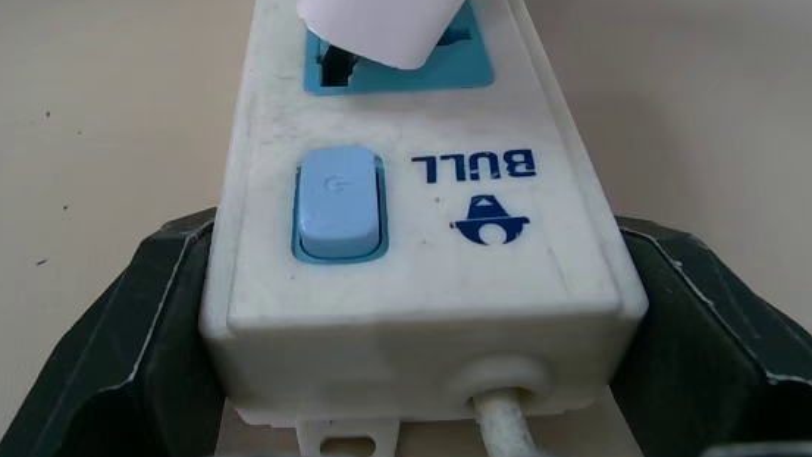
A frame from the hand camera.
- To grab the switch at pixel <339, 199> from the side while staying clear of the power strip at pixel <502, 284>, approach from its left or right side, camera's view?
- Left.
- Project the centers of the switch at pixel <339, 199> and the power strip at pixel <502, 284> onto the image's horizontal axis. Which end of the resulting interval, left or right, comes from the power strip at pixel <502, 284>?
- Right.
